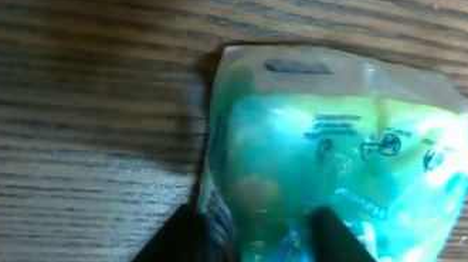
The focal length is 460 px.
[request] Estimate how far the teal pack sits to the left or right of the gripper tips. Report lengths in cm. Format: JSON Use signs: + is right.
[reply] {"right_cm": 1.7}
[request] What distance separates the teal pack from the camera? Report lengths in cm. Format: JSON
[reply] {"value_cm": 8.2}
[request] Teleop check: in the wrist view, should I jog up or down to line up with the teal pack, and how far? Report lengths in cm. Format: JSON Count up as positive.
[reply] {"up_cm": 2.5}
